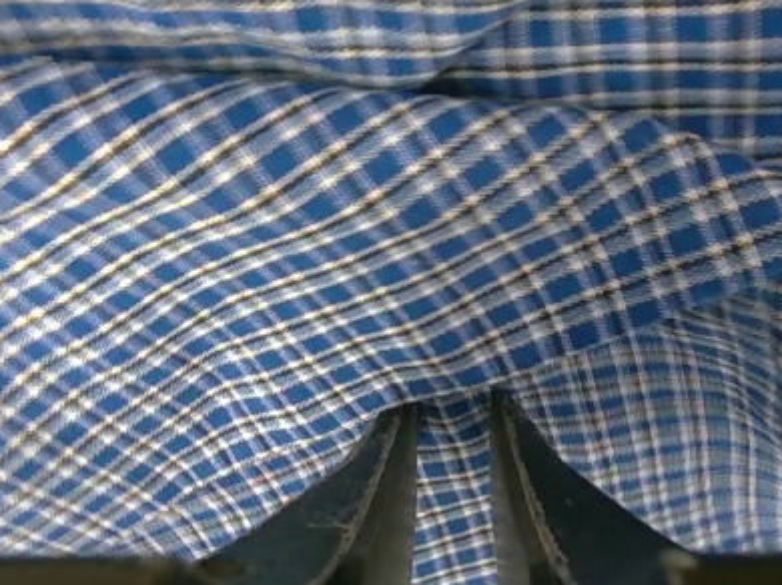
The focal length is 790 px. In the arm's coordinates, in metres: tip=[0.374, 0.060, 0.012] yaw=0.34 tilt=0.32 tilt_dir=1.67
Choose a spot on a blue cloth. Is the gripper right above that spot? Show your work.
Blue cloth: pixel (245, 137)
Going straight down, the gripper lands at: (451, 413)
Offset right in the image ≈ -0.029 m
Offset up in the image ≈ 0.058 m
Image right, in the arm's axes = (cos(yaw), sin(yaw)) = (cos(0.34), sin(0.34)) = (0.943, 0.333)
Image up, in the arm's axes = (-sin(yaw), cos(yaw)) = (-0.333, 0.943)
Move = offset right * image right + offset up * image up = -0.029 * (0.943, 0.333) + 0.058 * (-0.333, 0.943) = (-0.047, 0.045) m
Goal = tip + move = (0.374, 0.060) + (-0.047, 0.045) = (0.327, 0.105) m
Distance to move = sqrt((-0.047)^2 + 0.045^2) = 0.065 m
Lined up (within 0.02 m)? 0.065 >= 0.02, so no
